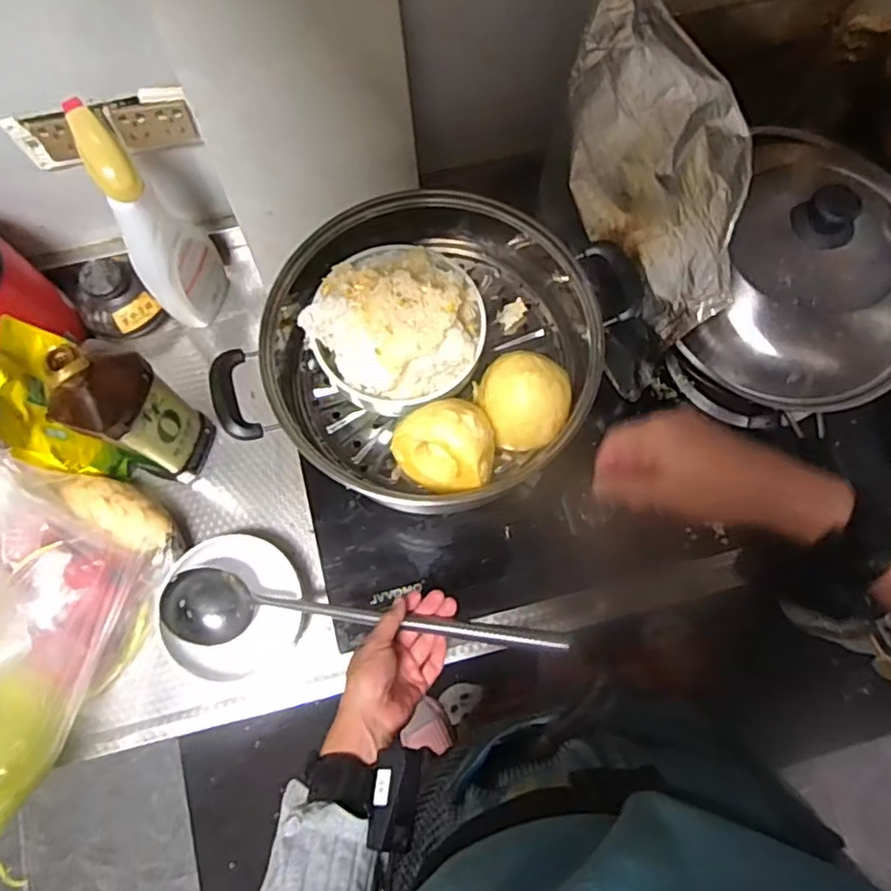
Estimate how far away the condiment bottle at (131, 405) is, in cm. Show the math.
Edge pixels: (54, 364), (211, 449)
True size: about 17.8 cm
Size in the image = sqrt((211 - 54)^2 + (449 - 364)^2) = 179 px
Focal length: about 650 px
Depth = focal length * true size / size in the image = 650 * 17.8 / 179 = 64.6 cm
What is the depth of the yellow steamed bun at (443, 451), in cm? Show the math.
Edge pixels: (390, 445), (496, 445)
True size: about 9.3 cm
Size in the image = 496 - 390 = 106 px
Depth = focal length * true size / size in the image = 650 * 9.3 / 106 = 57.0 cm
